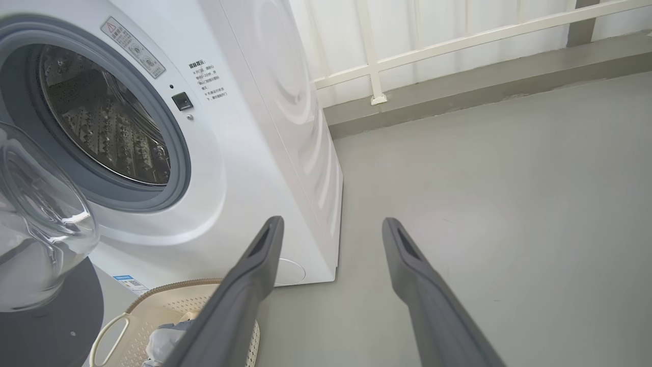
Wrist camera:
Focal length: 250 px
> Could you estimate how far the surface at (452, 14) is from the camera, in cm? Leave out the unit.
88.0
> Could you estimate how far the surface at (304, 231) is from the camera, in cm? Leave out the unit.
42.3
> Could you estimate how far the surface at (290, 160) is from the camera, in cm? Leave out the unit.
40.0
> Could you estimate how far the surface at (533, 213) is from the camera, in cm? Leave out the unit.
51.6
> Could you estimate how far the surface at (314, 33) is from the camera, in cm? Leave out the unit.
95.3
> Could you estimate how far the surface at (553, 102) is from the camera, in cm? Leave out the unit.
79.1
